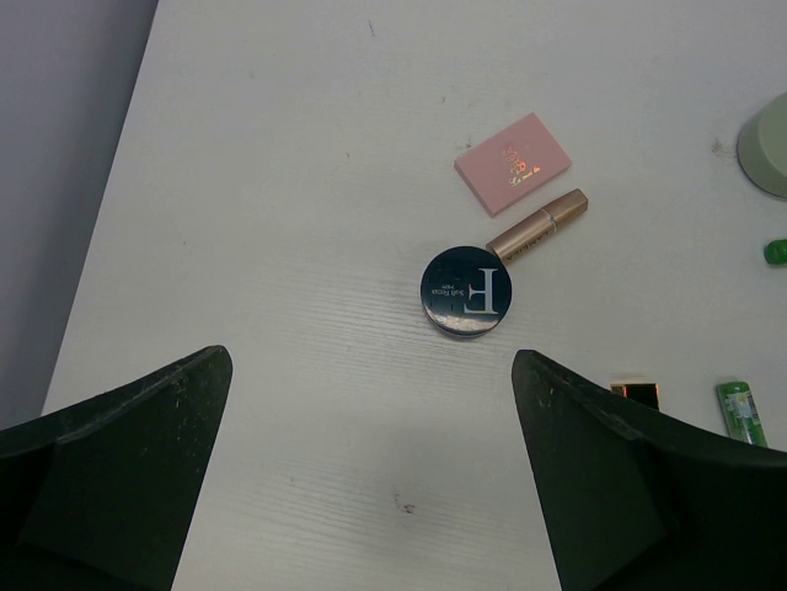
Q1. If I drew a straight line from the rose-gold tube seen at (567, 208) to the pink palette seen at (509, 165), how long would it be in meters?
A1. 0.055m.

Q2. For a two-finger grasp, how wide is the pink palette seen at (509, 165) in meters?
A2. 0.052m.

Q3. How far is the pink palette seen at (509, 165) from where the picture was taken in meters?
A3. 0.364m.

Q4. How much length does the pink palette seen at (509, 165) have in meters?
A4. 0.075m.

